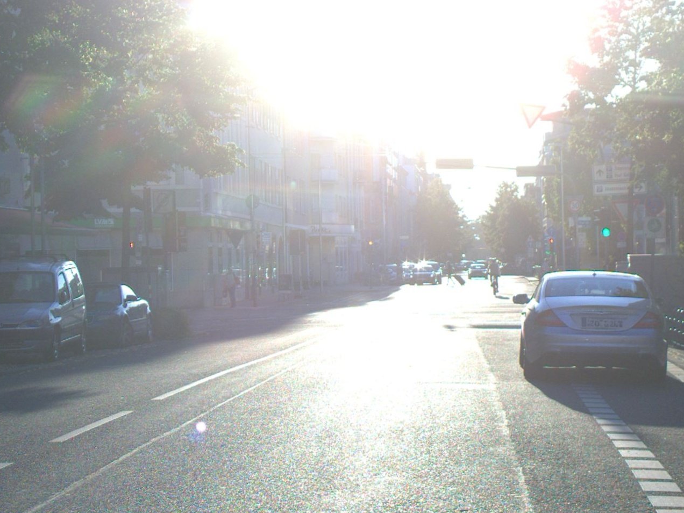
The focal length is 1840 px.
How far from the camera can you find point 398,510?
1223cm

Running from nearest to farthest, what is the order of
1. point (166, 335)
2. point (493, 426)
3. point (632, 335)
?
point (493, 426) → point (632, 335) → point (166, 335)

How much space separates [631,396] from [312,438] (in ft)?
26.6

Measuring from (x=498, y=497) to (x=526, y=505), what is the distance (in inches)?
13.1

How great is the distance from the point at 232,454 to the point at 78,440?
2.32 metres

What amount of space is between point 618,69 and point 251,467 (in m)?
33.4

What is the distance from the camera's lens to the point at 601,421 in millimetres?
19819

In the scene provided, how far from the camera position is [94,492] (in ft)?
43.0

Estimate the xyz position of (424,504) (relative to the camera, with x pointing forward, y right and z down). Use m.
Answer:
(12.46, 0.56, 1.66)

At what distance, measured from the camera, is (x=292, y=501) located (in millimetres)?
12547

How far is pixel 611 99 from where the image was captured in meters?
47.0

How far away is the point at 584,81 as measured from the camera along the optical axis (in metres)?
47.9

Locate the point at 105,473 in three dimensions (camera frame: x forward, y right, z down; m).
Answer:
(14.34, -1.85, 1.69)

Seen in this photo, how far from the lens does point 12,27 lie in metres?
25.8

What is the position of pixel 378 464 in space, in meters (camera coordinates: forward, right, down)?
(14.89, 0.30, 1.67)

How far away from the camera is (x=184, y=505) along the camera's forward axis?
40.3 feet

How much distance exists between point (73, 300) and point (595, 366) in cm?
1170

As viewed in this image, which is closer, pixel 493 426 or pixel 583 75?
pixel 493 426

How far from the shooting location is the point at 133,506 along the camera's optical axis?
40.1 feet

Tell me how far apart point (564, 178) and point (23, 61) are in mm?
54803

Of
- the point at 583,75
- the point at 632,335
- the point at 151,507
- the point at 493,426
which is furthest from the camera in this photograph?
the point at 583,75

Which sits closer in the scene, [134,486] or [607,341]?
[134,486]
